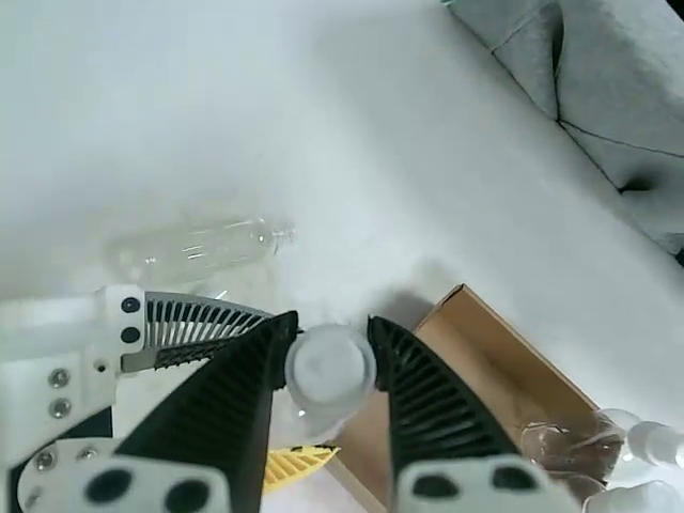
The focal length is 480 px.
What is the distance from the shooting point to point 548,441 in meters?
0.352

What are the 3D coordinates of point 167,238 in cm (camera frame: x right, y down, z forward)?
(-13.8, -1.3, 36.2)

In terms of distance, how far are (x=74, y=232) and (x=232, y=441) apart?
12.67 inches

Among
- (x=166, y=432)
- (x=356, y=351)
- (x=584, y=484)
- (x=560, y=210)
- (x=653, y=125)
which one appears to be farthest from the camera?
(x=560, y=210)

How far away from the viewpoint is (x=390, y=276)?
1.262ft

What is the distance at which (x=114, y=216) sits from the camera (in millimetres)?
360

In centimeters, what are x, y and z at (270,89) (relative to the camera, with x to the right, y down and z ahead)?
(-7.1, -14.8, 42.7)

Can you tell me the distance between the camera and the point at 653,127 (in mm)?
344

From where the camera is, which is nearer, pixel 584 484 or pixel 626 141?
pixel 584 484

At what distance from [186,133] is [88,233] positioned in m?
0.111

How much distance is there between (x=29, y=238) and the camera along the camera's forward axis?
0.343m

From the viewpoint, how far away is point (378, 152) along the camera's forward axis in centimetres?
42.4

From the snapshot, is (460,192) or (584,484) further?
(460,192)

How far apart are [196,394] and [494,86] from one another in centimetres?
45.4

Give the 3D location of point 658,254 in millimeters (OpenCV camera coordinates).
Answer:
(278, -2, 438)

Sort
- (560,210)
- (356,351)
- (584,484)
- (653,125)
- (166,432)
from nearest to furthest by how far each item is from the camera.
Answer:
(166,432), (356,351), (584,484), (653,125), (560,210)

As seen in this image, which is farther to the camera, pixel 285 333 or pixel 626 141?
pixel 626 141

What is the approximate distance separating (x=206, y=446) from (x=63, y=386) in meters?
0.082

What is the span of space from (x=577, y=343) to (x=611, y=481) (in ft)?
0.455

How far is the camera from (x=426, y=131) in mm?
441

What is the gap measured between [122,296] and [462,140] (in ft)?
1.174

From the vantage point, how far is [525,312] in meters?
0.394

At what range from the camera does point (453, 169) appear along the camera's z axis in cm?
43.1
